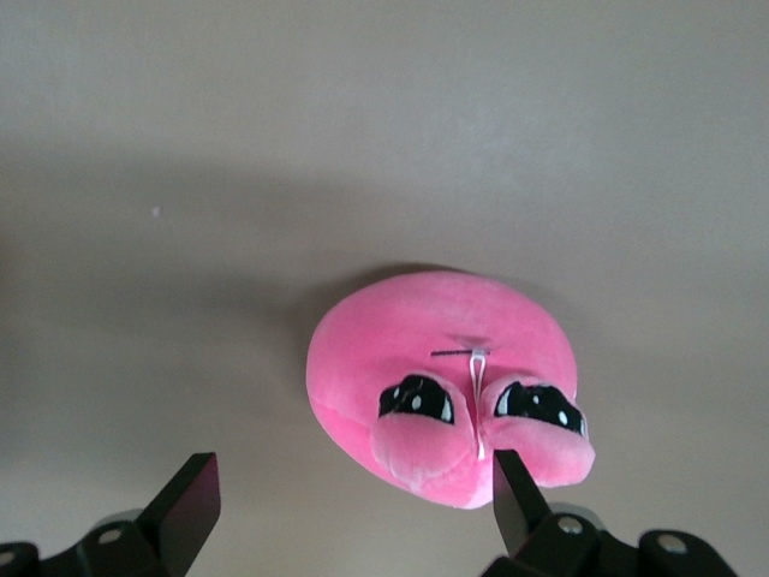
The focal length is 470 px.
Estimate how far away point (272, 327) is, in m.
0.387
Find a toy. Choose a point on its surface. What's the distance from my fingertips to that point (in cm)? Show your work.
Where the fingertips would meet: pixel (356, 459), depth: about 16.4 cm
Toy: pixel (439, 369), depth: about 25.3 cm
Ahead = object depth - fingertip depth = 25.3 - 16.4 = 8.9 cm
Right of the fingertips: about 3.9 cm
Down from the fingertips: about -1.7 cm
Total distance = sqrt(ahead^2 + right^2 + down^2) = sqrt(8.9^2 + 3.9^2 + (-1.7)^2) = 9.9 cm
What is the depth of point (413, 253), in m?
0.371
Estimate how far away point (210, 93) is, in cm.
33.7
